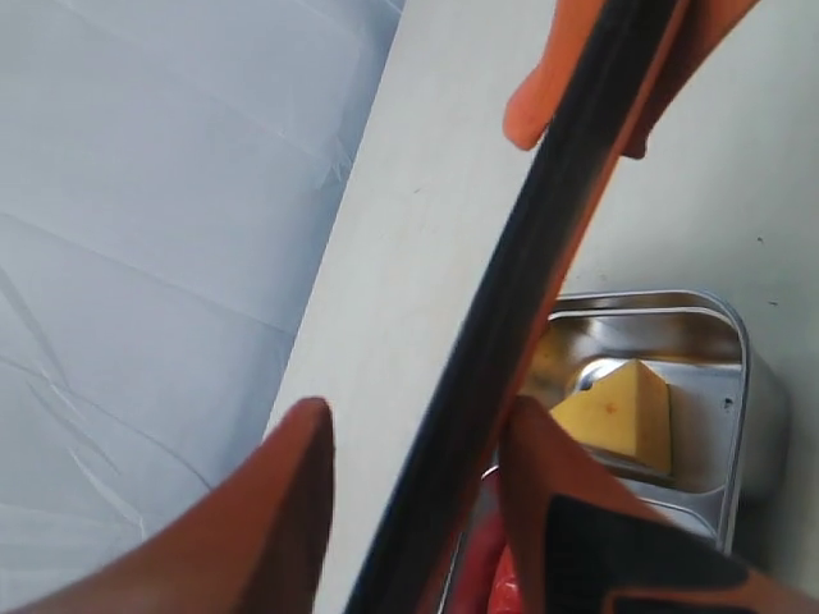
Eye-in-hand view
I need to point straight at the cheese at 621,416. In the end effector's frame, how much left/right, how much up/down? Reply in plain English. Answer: Go 102 millimetres right and 99 millimetres down.
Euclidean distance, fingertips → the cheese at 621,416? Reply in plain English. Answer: Looks like 217 millimetres.
